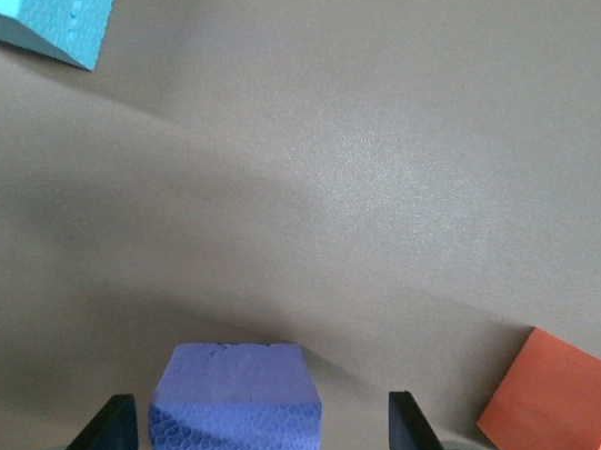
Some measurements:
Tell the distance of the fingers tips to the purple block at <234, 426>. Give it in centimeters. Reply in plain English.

The purple block at <234, 426> lies roughly 1.9 centimeters from the fingertips.

